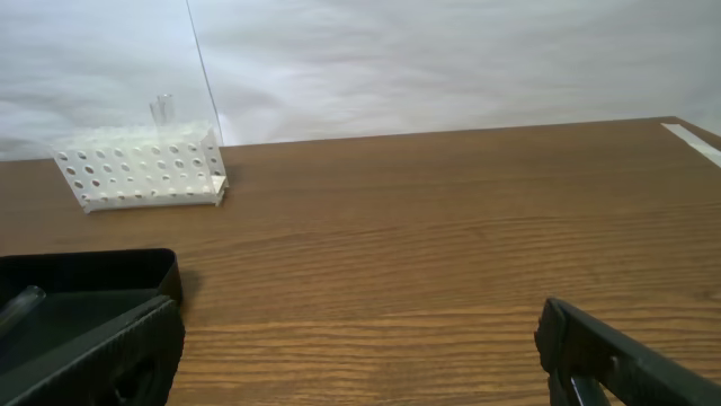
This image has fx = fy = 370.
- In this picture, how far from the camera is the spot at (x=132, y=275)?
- Estimated at 343 millimetres.
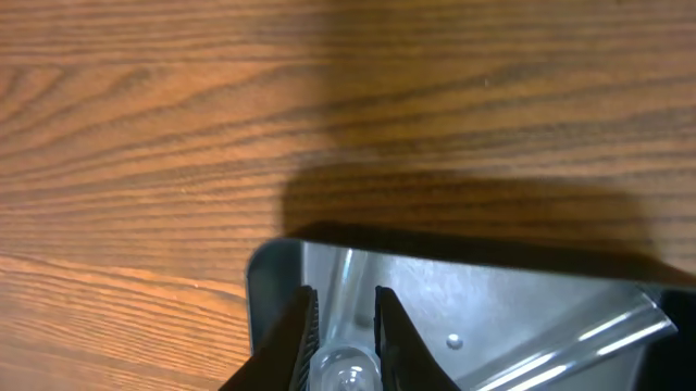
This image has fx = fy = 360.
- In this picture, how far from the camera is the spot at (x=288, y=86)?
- Estimated at 174 millimetres.
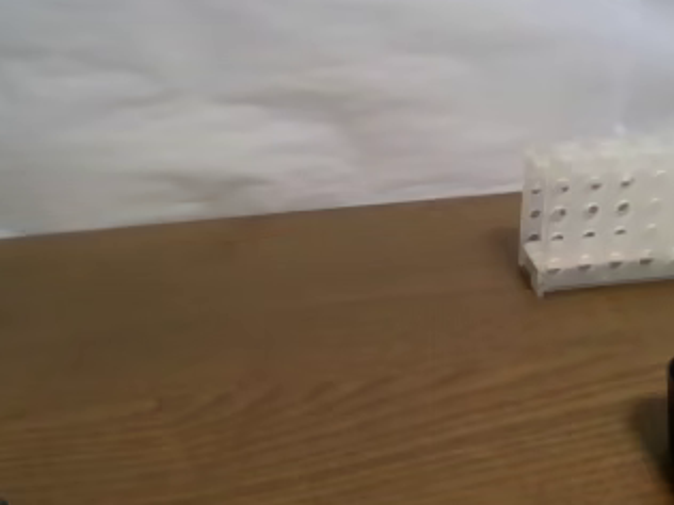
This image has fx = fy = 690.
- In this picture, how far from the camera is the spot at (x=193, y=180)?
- Estimated at 627 millimetres.
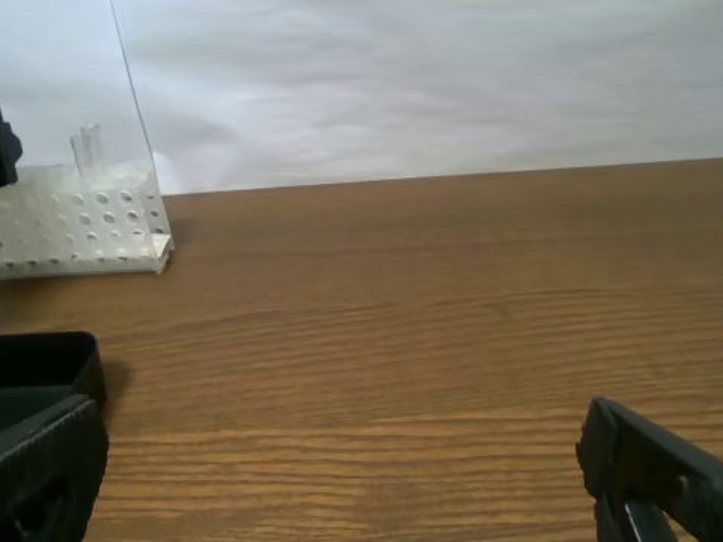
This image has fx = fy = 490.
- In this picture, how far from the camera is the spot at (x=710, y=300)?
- Estimated at 407 millimetres.
